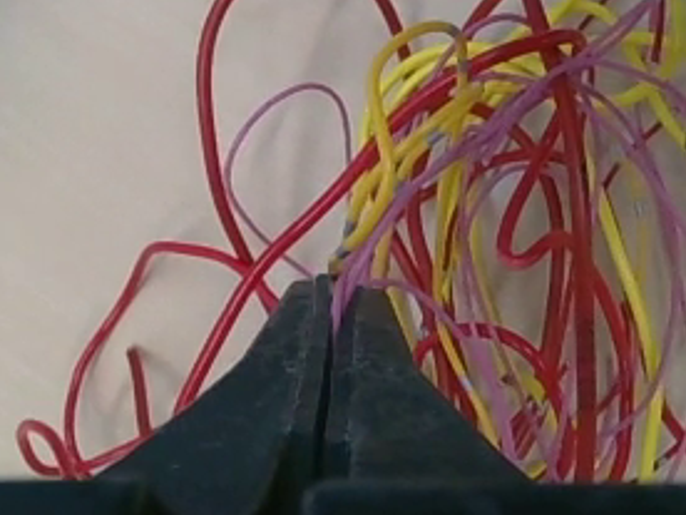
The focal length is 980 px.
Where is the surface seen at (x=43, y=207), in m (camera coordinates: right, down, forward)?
(-0.086, -0.015, 0.282)

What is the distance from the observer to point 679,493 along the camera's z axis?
34mm

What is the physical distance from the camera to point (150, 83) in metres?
0.271

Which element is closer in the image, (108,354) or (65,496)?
(65,496)

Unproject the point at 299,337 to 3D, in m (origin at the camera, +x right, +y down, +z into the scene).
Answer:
(-0.005, 0.009, 0.118)

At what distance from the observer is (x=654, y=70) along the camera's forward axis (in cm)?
22.4

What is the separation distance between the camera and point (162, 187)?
0.890 ft

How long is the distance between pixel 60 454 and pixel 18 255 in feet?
0.191

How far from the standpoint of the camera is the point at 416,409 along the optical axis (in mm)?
95

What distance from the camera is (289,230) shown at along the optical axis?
0.842 feet

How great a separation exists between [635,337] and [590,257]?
2.5 cm

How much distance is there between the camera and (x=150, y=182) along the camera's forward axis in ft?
0.894

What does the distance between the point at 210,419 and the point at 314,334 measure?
1.12 inches

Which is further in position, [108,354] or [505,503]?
[108,354]

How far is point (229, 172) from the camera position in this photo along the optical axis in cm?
26.5

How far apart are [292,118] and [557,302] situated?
87 mm

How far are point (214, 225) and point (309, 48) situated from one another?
54 mm

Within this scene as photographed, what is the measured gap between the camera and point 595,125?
0.222 meters

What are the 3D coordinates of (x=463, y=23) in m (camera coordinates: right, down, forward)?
(0.031, -0.060, 0.245)

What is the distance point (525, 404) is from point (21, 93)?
0.171m
